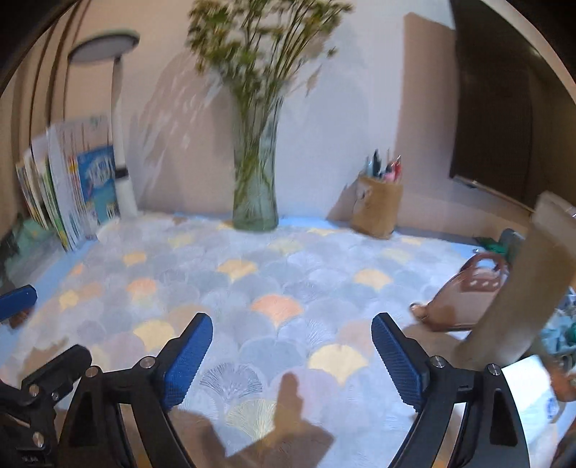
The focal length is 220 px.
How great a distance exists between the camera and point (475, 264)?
0.589 ft

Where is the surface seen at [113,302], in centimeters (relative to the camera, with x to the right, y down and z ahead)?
(-24.0, 6.5, 22.6)

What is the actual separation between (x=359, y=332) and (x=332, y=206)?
0.32 meters

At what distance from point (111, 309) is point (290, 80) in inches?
19.42

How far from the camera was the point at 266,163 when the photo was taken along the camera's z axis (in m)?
0.38

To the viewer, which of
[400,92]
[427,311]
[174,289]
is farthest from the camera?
[400,92]

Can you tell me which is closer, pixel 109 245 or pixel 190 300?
pixel 190 300

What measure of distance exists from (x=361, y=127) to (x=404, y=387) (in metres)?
0.46

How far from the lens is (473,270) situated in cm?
18.2

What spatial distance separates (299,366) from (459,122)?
18.79 inches

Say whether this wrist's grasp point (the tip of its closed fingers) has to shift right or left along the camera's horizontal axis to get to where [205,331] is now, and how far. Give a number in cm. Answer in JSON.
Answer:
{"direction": "left", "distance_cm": 4.3}

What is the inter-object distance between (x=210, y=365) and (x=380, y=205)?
0.37 m

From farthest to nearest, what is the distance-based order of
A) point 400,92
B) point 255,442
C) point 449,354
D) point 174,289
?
point 400,92, point 174,289, point 449,354, point 255,442

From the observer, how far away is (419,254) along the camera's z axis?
1.196 feet

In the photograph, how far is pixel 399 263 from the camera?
0.34 m

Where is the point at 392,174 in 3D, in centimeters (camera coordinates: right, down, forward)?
(19.0, -14.9, 36.3)

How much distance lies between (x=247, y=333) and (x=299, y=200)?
335 millimetres

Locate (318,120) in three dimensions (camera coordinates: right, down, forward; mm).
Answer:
(56, -270, 384)

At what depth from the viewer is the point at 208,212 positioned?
1.638ft

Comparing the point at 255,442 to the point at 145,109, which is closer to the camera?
the point at 255,442

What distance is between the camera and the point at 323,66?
0.32 meters

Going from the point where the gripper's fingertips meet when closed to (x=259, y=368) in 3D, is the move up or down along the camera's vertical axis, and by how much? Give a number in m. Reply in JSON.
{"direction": "down", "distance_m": 0.069}

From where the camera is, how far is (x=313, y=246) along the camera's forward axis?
1.203 ft

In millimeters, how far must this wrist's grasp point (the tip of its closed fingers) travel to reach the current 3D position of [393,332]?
61

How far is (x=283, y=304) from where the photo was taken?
258 mm

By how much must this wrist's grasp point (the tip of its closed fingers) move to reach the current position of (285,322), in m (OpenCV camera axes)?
(-0.006, 0.037, 0.105)

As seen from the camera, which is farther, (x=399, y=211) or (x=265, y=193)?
(x=399, y=211)
